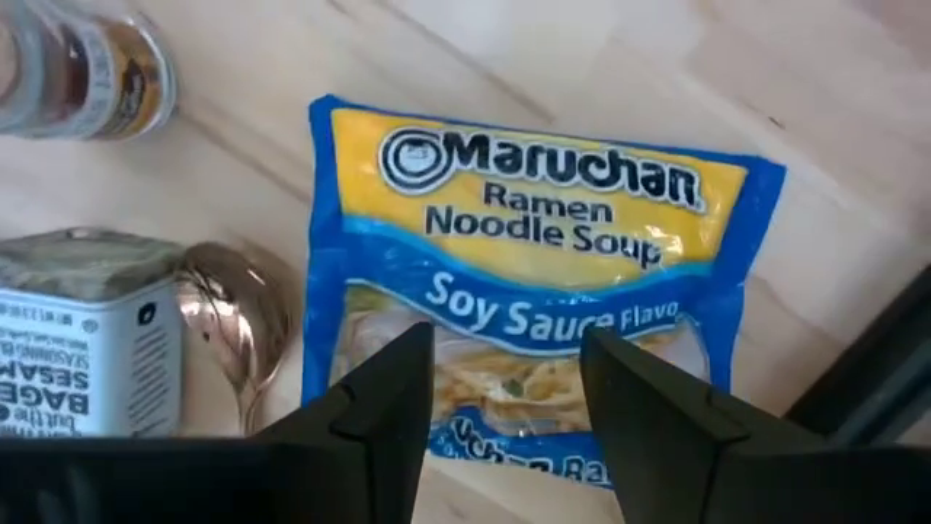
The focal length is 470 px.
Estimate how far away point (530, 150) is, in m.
0.135
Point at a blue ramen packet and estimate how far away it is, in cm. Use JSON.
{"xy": [525, 304], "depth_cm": 13.2}
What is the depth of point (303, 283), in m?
0.176
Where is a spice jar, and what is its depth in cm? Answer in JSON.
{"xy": [80, 66], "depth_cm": 12.5}
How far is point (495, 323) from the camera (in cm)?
13.2
